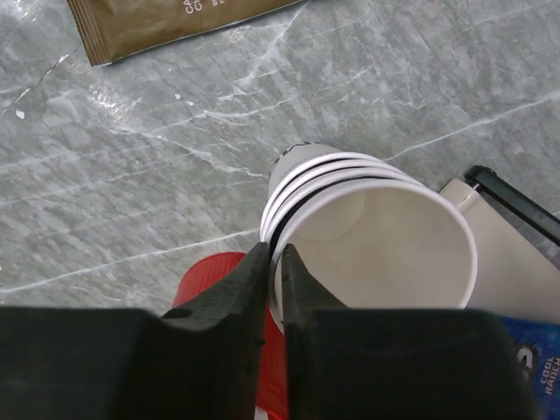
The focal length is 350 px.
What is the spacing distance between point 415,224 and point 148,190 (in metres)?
0.216

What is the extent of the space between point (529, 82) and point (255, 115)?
0.745ft

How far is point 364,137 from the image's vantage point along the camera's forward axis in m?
0.287

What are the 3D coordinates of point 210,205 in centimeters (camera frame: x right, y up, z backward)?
(-6.6, 0.3, -29.9)

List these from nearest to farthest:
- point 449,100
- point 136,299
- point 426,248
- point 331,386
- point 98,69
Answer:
point 331,386, point 426,248, point 98,69, point 449,100, point 136,299

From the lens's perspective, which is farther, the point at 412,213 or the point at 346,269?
the point at 346,269

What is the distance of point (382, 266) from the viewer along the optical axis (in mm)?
196

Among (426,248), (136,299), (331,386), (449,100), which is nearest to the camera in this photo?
(331,386)

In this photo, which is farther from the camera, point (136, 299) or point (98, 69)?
point (136, 299)

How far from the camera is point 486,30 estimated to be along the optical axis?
0.263 metres

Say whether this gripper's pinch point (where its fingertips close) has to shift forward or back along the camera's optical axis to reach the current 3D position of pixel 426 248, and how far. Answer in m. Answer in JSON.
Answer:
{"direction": "forward", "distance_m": 0.024}

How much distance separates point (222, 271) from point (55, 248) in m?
0.153

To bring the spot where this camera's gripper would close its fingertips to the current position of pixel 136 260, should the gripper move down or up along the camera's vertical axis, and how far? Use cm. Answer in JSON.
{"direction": "down", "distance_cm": 2.9}

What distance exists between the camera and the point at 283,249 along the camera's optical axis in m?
0.135

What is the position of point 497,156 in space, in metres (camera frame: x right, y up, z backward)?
(0.186, 0.046, -0.300)

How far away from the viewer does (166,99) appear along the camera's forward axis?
0.266 metres

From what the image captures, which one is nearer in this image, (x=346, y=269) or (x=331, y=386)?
(x=331, y=386)

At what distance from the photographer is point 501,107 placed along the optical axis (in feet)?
0.935

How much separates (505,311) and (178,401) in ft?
1.192

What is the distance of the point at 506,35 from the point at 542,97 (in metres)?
0.063

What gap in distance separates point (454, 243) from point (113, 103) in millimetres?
256

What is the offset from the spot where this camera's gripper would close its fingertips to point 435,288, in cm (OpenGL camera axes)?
(7.8, -2.1, -1.8)

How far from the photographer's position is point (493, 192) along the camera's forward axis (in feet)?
0.915

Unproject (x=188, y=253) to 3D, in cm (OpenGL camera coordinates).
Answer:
(-8.9, -4.1, -31.3)

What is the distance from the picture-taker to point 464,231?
0.482 ft

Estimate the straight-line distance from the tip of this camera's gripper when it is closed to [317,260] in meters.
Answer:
0.076

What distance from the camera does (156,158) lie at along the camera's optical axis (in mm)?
281
